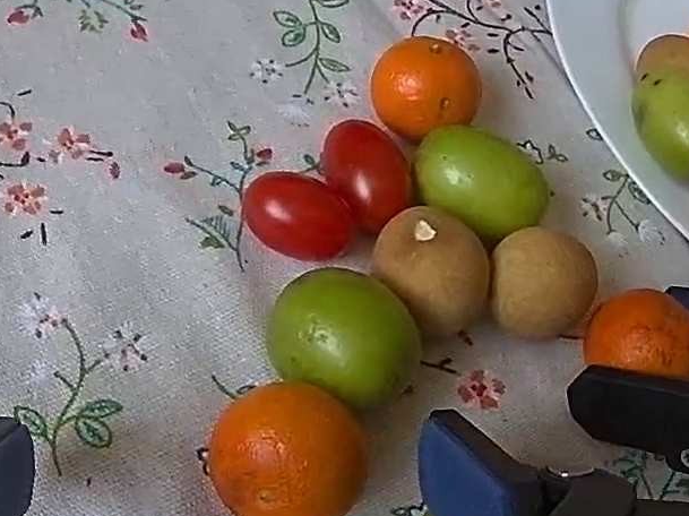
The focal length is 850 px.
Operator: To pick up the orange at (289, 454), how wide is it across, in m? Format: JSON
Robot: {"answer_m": 0.031}
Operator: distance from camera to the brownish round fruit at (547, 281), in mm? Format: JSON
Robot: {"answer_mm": 184}
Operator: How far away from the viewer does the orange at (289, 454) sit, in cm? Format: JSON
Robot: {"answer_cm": 15.2}
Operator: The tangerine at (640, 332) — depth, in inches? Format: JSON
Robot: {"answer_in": 7.1}
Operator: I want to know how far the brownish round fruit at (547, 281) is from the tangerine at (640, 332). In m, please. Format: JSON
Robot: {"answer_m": 0.026}
